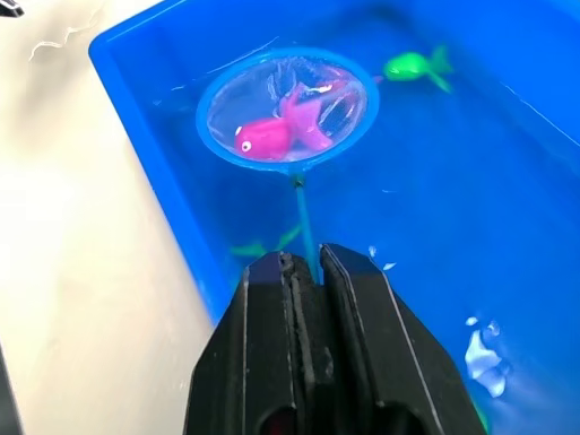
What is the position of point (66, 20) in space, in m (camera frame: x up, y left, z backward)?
(0.179, 0.204, -0.397)

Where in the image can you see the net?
[285, 107]

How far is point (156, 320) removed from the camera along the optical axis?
0.768 ft

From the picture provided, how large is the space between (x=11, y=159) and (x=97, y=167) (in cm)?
8.3

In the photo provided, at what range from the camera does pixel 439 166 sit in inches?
8.87

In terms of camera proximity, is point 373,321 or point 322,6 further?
point 322,6

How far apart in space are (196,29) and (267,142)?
10.8 centimetres

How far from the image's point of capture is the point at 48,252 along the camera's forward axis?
0.893 feet

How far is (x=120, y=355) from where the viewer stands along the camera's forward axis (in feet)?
0.755

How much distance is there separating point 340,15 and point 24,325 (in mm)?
266

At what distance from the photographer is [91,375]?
229 millimetres

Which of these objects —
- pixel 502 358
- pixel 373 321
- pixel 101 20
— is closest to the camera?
pixel 373 321

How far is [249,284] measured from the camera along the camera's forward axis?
0.238ft

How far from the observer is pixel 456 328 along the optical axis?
0.188 metres

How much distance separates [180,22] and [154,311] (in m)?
0.160

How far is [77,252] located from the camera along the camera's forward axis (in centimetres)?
26.7

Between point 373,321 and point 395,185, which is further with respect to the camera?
point 395,185

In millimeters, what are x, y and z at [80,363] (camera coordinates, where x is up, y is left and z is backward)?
(-78, 112, -233)
